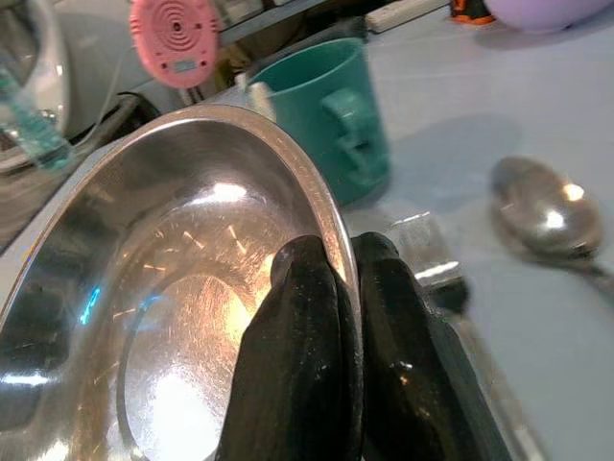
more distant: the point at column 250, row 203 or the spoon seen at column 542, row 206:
The spoon seen at column 542, row 206
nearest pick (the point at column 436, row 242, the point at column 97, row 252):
The point at column 97, row 252
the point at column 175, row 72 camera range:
0.582 metres
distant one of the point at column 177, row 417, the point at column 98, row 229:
The point at column 98, row 229
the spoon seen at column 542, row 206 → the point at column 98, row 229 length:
0.197 metres
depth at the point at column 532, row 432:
0.126 metres
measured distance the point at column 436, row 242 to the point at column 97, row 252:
0.165 metres
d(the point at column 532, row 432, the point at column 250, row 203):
0.123 metres
